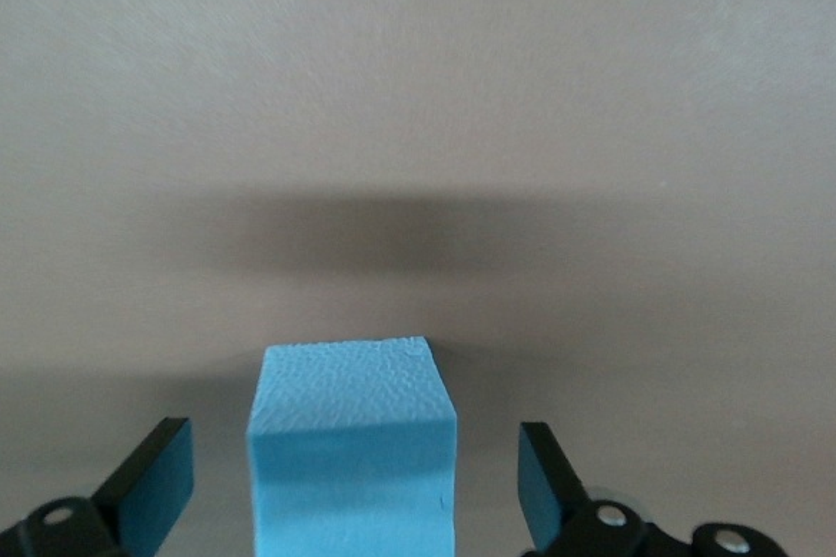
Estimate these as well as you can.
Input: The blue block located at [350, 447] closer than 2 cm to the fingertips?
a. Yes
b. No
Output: a.
